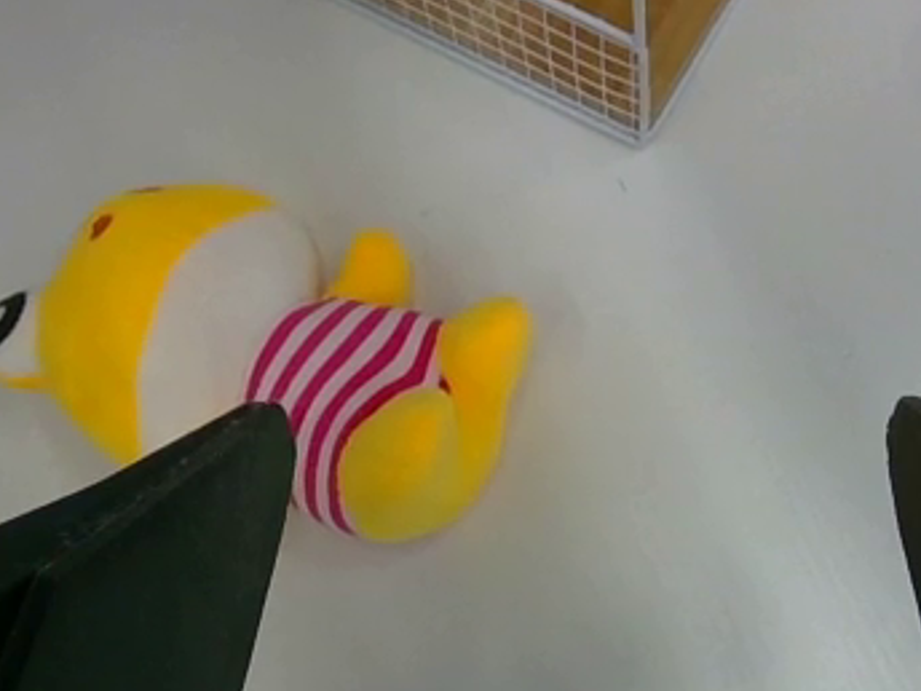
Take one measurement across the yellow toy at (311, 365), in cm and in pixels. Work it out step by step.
Real size: about 17.1 cm
Endpoints: (48, 283), (501, 425)
Size in pixels = sqrt((501 - 48)^2 + (425 - 283)^2) = 475 px
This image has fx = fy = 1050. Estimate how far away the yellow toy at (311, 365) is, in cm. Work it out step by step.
Depth = focal length * real size / size in pixels = 1050 * 17.1 / 475 = 37.8 cm
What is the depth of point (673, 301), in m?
0.43
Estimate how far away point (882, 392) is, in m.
0.42
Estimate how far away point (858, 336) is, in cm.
42.4
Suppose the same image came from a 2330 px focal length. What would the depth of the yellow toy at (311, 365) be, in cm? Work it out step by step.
Depth = focal length * real size / size in pixels = 2330 * 17.1 / 475 = 83.9 cm
